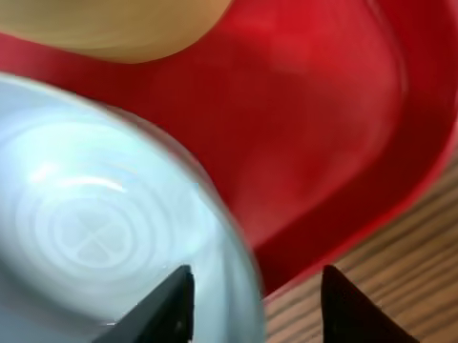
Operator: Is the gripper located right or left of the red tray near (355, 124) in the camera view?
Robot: left
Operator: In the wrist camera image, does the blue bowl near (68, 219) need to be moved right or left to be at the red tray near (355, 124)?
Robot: right
